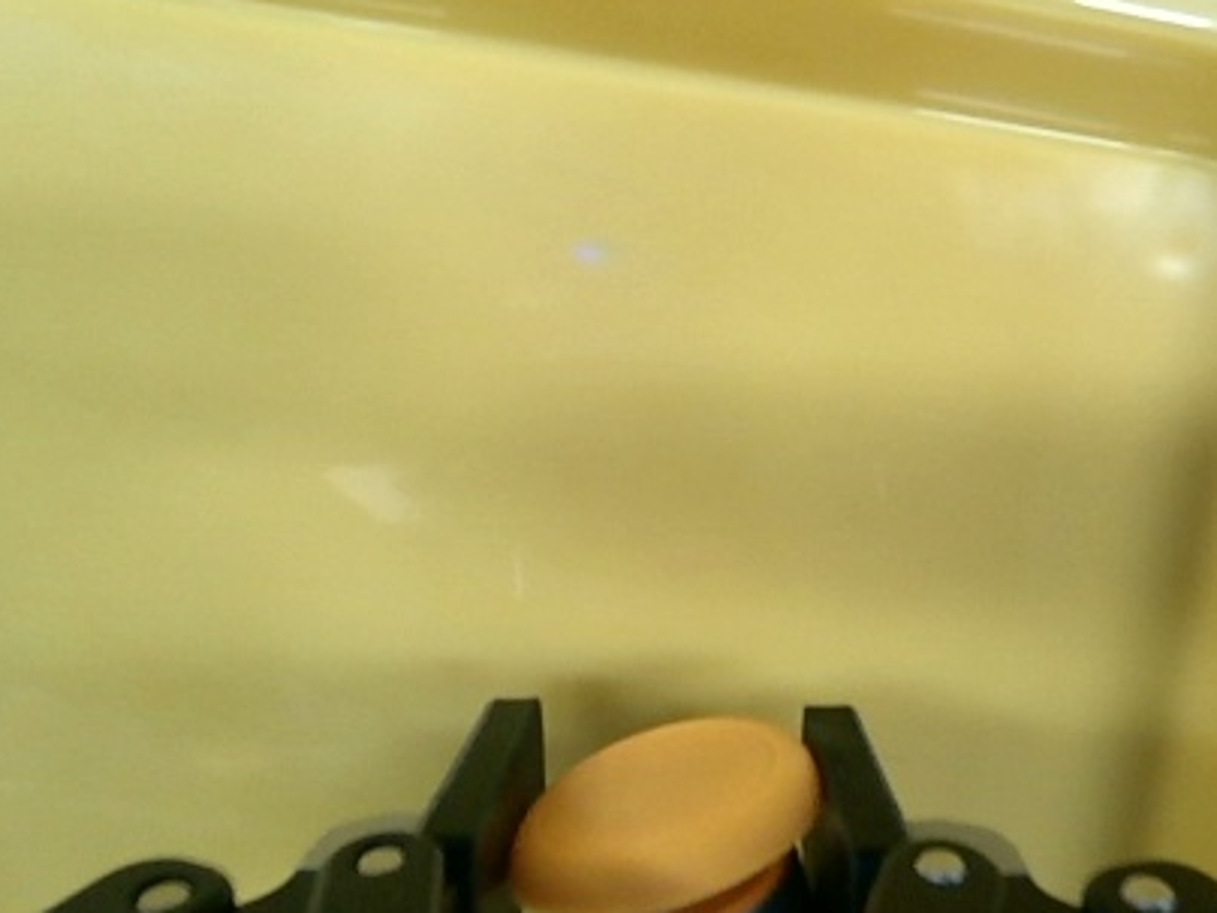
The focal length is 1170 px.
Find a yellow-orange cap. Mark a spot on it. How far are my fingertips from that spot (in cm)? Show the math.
Where the fingertips would meet: pixel (684, 775), depth ≈ 16.4 cm
Yellow-orange cap: pixel (676, 815), depth ≈ 12.8 cm
Forward = object depth − fingertip depth = 12.8 − 16.4 = -3.6 cm
Right of the fingertips ≈ 0.2 cm
Down from the fingertips ≈ -0.9 cm
Total distance = √(forward² + right² + down²) = √((-3.6)² + 0.2² + (-0.9)²) = 3.7 cm
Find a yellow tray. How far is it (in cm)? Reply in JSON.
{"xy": [414, 248], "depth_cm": 16.2}
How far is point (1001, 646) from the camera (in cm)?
17.8
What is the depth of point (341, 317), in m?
0.162
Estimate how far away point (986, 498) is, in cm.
17.5
